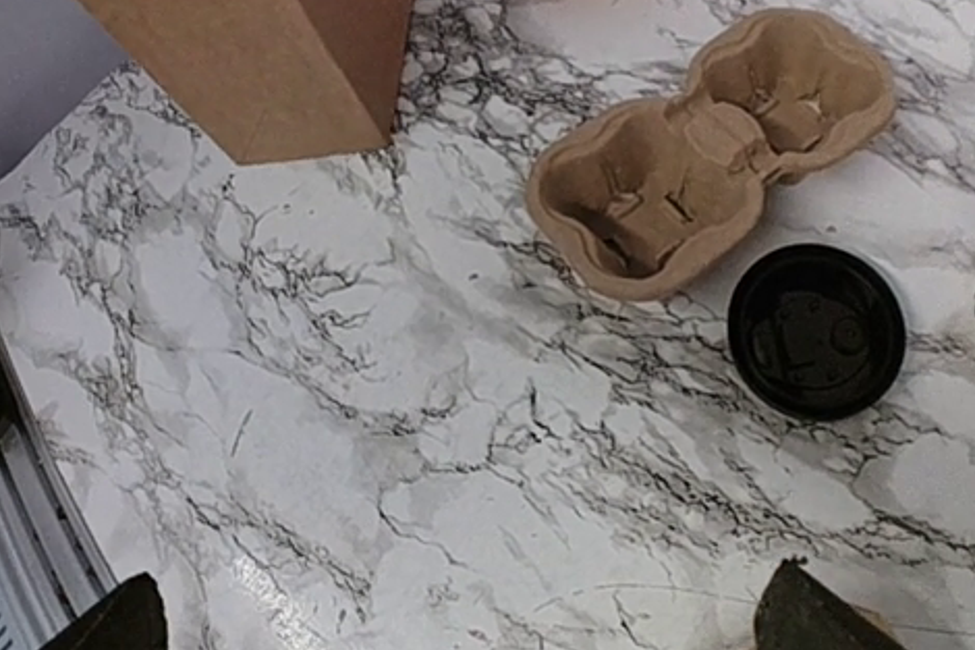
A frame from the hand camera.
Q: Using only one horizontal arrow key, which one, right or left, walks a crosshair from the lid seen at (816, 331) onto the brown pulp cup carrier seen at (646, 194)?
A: left
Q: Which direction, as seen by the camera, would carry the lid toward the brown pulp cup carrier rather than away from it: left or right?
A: left
